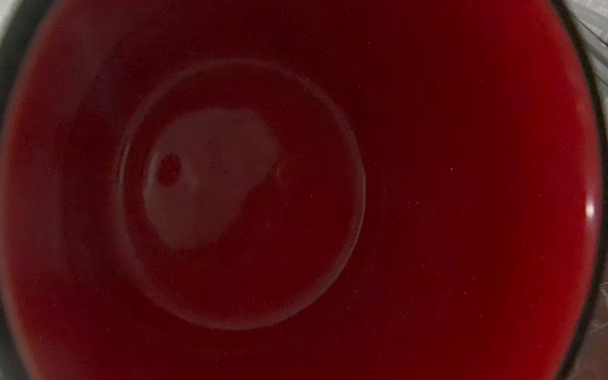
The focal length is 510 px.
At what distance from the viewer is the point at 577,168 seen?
0.233 ft

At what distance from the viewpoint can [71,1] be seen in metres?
0.06

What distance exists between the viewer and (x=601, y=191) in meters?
0.07

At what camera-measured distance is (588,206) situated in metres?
0.07
